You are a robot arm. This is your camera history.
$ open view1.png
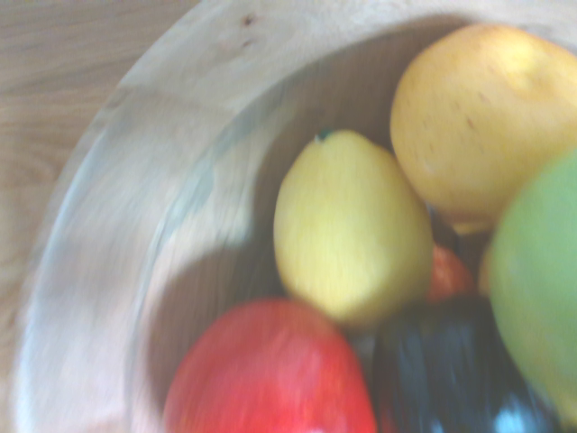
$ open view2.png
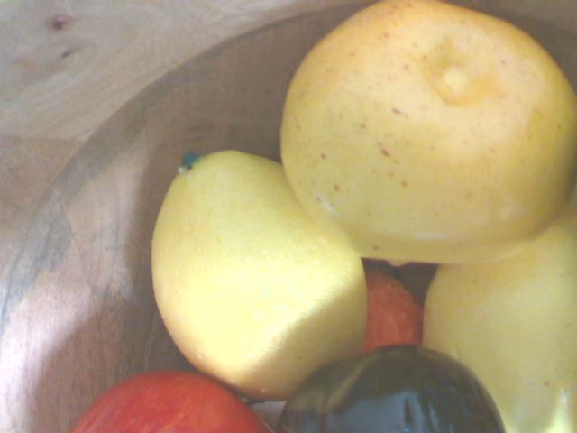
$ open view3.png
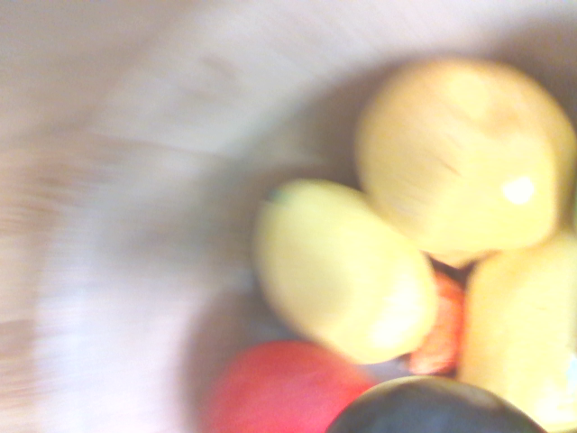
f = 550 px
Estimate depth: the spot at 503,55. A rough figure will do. The camera sees the spot at 503,55 at a depth of 23 centimetres.
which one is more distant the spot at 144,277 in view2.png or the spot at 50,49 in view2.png Between the spot at 144,277 in view2.png and the spot at 50,49 in view2.png, the one lying at greater depth is the spot at 144,277 in view2.png.
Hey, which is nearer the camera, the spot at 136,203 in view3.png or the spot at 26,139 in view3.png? Checking the spot at 136,203 in view3.png against the spot at 26,139 in view3.png, the one with less depth is the spot at 136,203 in view3.png.
